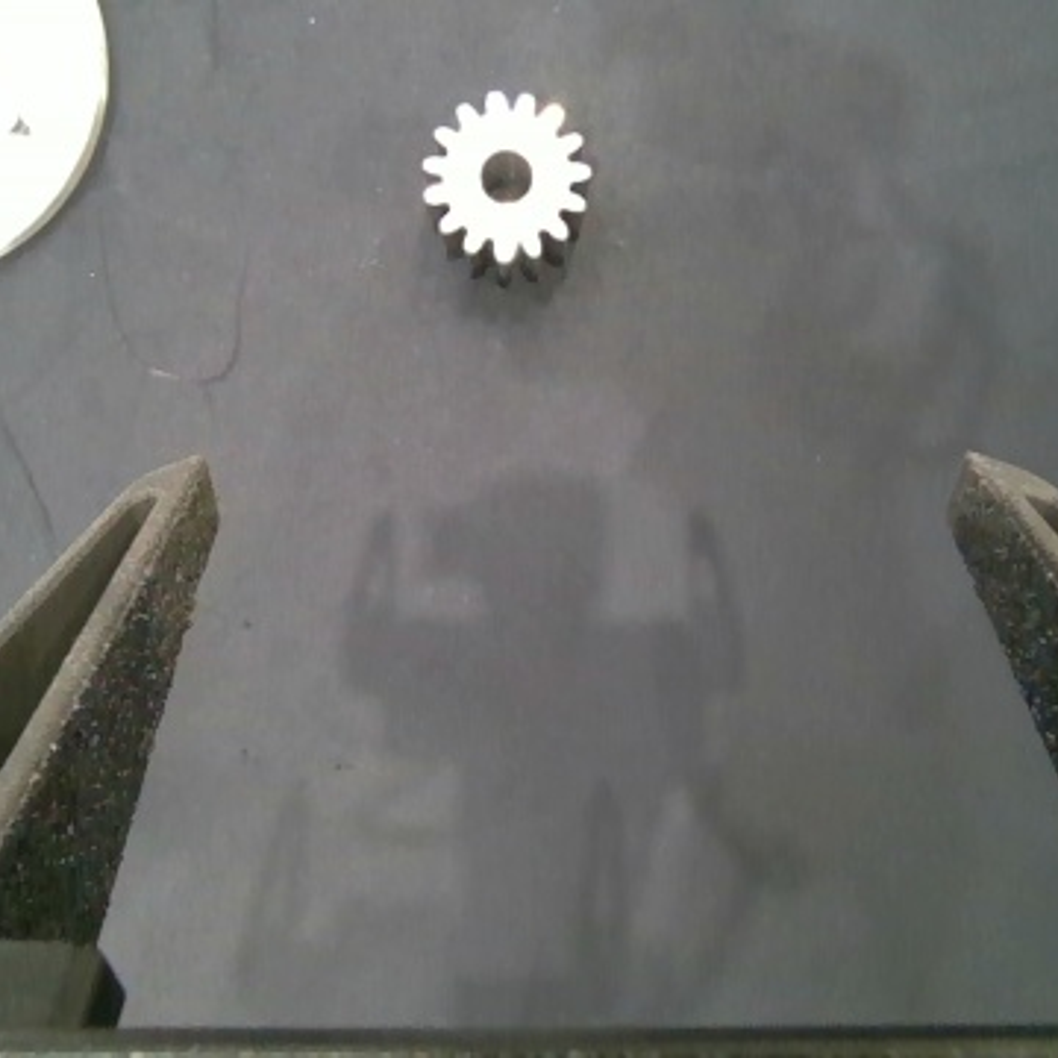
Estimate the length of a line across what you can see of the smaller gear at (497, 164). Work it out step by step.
Real size ≈ 5.1 cm
Edge pixels: (459, 107), (557, 254)
Size in the image = √((557 - 459)² + (254 - 107)²) = 177 px
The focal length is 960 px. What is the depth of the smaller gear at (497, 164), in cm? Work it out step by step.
Distance from the camera = focal length · real size / size in the image = 960 · 5.1 / 177 = 27.7 cm
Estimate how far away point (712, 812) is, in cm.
32.1
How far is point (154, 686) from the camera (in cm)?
10.6
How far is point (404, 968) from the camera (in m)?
0.327
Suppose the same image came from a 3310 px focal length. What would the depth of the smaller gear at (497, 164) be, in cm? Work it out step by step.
Distance from the camera = focal length · real size / size in the image = 3310 · 5.1 / 177 = 95.4 cm
